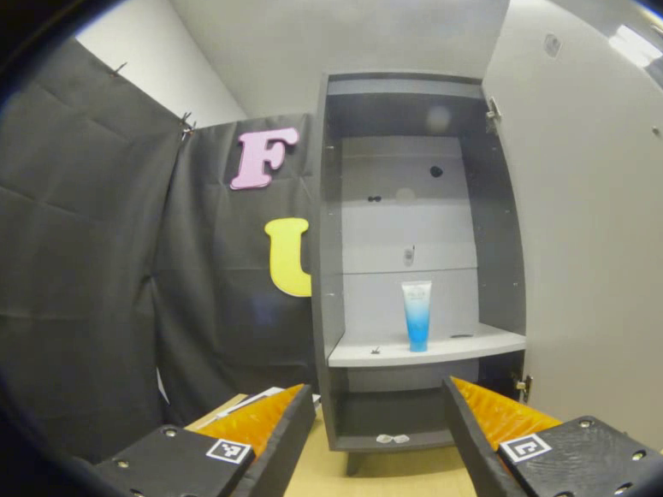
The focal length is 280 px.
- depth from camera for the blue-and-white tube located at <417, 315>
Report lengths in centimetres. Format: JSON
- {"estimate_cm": 43.8}
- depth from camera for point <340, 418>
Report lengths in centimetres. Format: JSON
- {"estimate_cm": 44.8}
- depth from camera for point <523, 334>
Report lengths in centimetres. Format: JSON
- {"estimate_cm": 39.9}
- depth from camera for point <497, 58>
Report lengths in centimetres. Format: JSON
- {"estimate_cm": 36.7}
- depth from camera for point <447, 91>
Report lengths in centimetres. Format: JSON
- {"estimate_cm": 49.6}
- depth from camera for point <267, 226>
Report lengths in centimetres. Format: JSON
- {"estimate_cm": 102.7}
